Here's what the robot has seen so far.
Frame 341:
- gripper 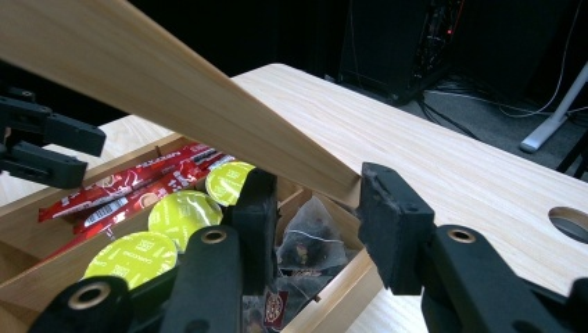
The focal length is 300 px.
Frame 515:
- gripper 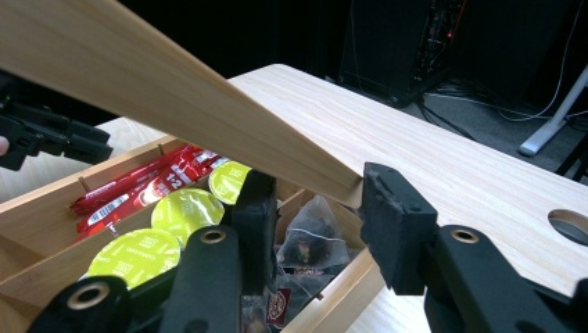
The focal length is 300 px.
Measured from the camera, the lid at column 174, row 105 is 0.05 m away.
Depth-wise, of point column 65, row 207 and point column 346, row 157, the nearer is point column 65, row 207.
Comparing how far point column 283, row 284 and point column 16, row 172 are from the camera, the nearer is point column 283, row 284.
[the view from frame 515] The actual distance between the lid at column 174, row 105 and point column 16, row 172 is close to 0.45 m.
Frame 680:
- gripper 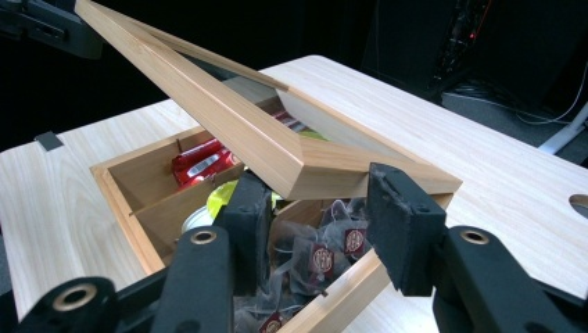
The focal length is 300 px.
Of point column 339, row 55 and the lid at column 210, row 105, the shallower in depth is the lid at column 210, row 105.
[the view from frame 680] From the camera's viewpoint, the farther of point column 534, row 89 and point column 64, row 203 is point column 534, row 89.
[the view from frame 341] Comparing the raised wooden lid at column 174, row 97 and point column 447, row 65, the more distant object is point column 447, row 65.
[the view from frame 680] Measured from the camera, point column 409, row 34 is 1.53 m away.
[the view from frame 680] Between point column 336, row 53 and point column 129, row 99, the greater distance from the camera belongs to point column 336, row 53.
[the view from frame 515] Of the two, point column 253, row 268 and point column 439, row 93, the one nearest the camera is point column 253, row 268.
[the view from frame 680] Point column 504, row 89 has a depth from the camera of 1.72 m.
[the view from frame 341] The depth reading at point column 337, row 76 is 1.73 m.
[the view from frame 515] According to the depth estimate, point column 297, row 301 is 0.18 m from the camera.
